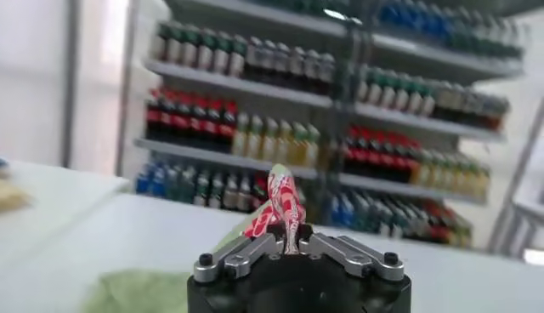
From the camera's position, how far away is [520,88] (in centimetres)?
150.3

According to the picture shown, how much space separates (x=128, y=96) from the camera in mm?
1171

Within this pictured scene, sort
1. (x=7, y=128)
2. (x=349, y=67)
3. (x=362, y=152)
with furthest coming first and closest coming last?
(x=7, y=128)
(x=362, y=152)
(x=349, y=67)

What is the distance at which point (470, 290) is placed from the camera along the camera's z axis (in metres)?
0.486

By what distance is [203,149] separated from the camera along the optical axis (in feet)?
4.281

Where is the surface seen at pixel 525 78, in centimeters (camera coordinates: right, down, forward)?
(134.8, -43.2, 148.5)

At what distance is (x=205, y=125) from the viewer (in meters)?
1.294

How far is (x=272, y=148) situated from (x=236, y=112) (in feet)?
0.801

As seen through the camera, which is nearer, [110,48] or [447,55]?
[447,55]

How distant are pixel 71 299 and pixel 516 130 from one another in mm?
1926

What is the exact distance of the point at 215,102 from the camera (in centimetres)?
137.5

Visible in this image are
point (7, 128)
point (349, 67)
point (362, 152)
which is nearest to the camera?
point (349, 67)

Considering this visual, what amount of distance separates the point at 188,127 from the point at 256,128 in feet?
1.033

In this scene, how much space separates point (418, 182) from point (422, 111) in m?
0.367

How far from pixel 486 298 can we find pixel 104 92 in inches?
82.36

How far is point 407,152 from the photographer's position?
1.444 metres

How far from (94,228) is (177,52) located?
1.008 metres

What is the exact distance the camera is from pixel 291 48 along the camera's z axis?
52.27 inches

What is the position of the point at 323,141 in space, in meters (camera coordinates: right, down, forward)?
(0.239, -0.086, 1.372)

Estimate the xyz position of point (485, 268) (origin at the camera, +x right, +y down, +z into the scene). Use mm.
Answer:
(439, 226, 573)

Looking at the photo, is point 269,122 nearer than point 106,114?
Yes

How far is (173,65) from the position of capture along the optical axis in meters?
1.235

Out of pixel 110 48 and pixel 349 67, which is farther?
pixel 110 48
